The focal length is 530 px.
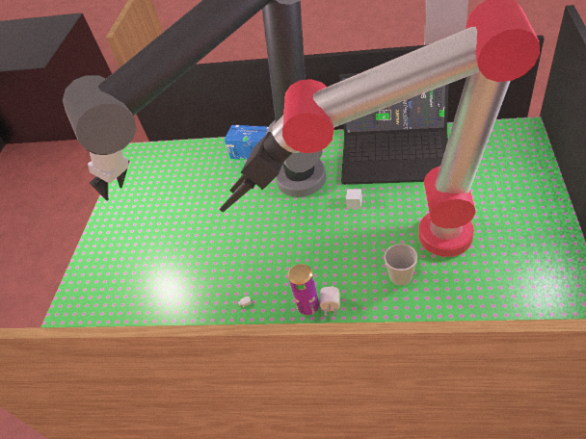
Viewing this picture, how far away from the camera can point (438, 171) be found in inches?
46.18

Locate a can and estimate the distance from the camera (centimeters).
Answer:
[304, 289], 112.0 centimeters

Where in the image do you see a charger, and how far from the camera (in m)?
[330, 299], 1.170 m

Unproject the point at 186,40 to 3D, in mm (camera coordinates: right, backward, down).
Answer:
(-203, -1015, -342)

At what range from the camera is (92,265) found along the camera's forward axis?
1412 mm

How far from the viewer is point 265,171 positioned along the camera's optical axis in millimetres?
1077

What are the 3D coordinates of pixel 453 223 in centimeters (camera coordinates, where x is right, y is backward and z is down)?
(36.0, -116.6, 1.0)

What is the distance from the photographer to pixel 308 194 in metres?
1.45

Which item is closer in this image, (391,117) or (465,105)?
(465,105)

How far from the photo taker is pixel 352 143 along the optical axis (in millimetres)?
1545

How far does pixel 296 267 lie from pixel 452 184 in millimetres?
376

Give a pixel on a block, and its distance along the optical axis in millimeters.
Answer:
(354, 198), 1366 millimeters

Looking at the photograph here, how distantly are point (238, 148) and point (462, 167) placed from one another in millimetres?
721

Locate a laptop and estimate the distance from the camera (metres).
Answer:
(396,141), 1.521 metres

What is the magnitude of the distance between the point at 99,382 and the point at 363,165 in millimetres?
862

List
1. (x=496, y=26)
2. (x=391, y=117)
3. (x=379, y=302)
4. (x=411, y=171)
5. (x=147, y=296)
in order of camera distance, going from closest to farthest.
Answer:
(x=496, y=26) < (x=379, y=302) < (x=147, y=296) < (x=411, y=171) < (x=391, y=117)

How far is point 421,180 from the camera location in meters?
1.41

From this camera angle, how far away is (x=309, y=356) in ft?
2.91

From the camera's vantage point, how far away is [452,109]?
5.668 ft

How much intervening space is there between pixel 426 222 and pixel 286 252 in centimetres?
35.5

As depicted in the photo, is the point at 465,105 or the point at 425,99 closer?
the point at 465,105
